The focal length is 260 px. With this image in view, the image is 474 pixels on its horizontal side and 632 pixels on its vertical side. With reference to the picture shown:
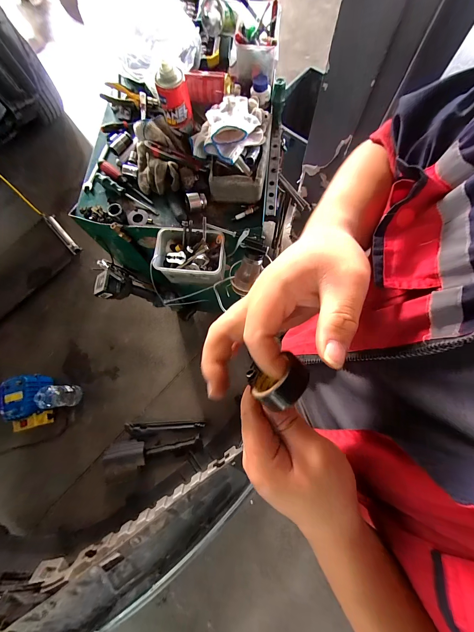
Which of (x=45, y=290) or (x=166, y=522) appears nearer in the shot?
(x=166, y=522)

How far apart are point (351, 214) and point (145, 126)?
0.62 m

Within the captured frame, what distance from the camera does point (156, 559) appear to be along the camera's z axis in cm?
72.6

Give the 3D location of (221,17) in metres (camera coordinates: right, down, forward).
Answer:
(-0.039, -0.752, 0.655)

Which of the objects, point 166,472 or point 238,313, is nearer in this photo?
point 238,313

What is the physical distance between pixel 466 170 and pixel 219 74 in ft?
2.34

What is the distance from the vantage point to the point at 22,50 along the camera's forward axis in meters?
1.53

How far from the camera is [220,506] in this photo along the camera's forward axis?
742 mm

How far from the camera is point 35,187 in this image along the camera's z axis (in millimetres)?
1862

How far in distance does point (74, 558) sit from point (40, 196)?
2.20 m

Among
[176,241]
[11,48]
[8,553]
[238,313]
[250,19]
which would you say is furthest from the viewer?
[11,48]

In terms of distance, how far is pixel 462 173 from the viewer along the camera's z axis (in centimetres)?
20.0

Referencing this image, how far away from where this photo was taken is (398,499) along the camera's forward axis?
0.663 feet

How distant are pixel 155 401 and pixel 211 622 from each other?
3.238 feet

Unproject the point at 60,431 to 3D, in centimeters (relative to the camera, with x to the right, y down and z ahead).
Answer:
(-92.9, 60.9, 136.9)

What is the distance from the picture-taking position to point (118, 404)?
1.38 meters

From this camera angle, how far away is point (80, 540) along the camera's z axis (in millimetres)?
1188

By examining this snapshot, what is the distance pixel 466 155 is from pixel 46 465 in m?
1.83

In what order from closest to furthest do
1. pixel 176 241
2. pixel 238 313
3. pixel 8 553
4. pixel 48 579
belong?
pixel 238 313 < pixel 176 241 < pixel 48 579 < pixel 8 553

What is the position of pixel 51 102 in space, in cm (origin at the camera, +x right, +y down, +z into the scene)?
(-124.8, -144.1, 175.6)

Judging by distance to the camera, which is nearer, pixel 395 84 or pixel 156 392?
pixel 395 84

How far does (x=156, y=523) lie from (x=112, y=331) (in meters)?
1.01

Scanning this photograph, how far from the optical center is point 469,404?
17.5cm
